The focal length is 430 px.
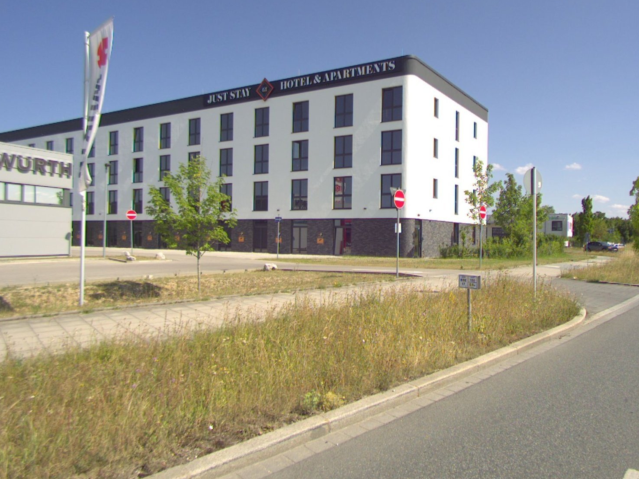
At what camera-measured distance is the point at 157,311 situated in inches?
308

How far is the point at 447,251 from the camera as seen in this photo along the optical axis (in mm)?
28858

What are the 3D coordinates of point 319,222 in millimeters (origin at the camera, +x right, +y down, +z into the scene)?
(63, -1317, 34999)

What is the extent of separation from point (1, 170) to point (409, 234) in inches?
1024

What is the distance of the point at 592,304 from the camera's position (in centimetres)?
925

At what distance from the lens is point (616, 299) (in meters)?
10.1

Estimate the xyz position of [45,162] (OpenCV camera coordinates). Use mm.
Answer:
(-17277, -4674, 28058)

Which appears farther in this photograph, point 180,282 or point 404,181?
point 404,181

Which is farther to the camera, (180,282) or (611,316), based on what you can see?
(180,282)

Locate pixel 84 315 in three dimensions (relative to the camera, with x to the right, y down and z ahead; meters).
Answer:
(-3.91, 1.22, 7.38)

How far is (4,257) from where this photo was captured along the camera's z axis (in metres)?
26.4

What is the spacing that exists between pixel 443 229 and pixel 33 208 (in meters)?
29.1

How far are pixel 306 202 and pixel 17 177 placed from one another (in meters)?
19.5

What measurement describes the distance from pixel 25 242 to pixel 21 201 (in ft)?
7.90

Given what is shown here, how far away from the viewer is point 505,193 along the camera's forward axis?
34.6 m

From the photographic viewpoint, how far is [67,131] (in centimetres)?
5267

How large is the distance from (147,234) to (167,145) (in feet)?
29.9

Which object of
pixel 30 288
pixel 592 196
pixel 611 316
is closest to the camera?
pixel 611 316

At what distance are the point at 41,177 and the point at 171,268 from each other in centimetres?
1282

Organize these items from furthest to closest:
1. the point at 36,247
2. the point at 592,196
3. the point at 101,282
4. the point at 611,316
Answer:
the point at 592,196 → the point at 36,247 → the point at 101,282 → the point at 611,316

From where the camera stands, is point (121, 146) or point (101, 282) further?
point (121, 146)

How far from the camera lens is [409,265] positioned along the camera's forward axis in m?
21.0

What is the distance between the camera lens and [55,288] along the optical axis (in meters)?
14.5
